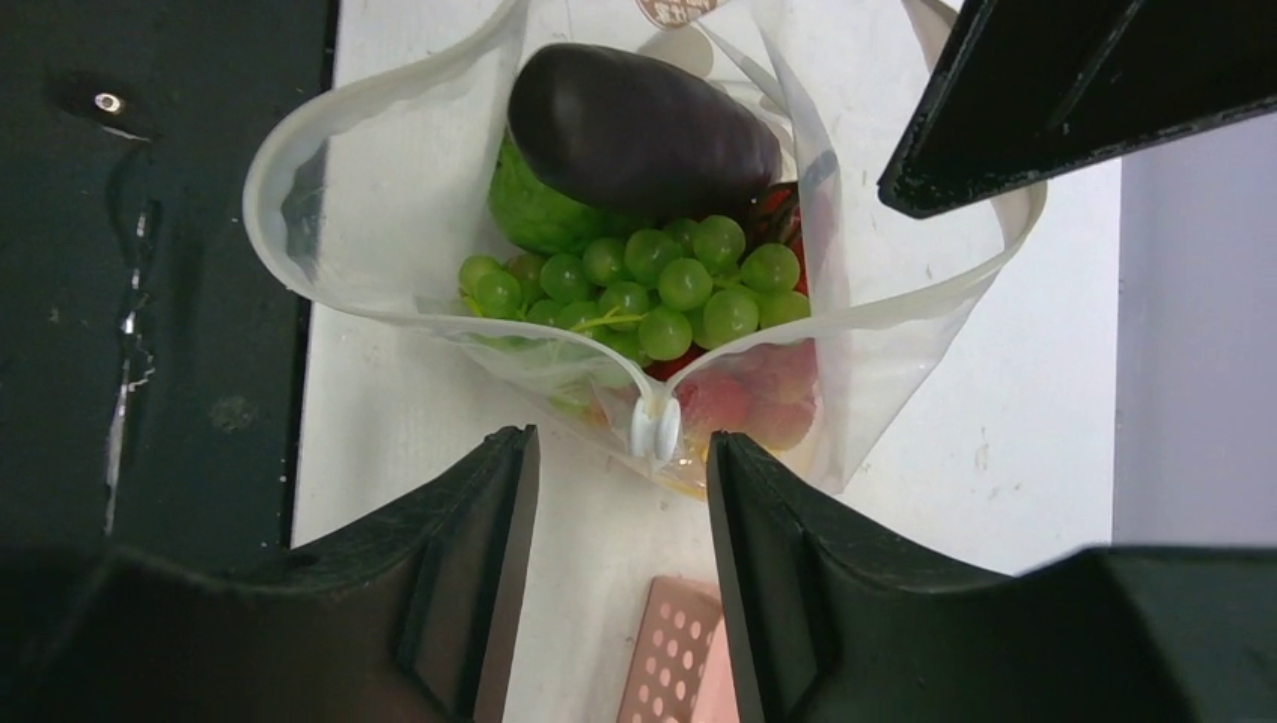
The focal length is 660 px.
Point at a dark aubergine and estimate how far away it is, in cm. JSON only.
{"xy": [640, 142], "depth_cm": 19.0}
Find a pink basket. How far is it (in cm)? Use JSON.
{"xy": [679, 692], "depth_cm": 31.4}
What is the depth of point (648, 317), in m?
0.23
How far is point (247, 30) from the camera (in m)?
0.28
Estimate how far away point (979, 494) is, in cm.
52.3
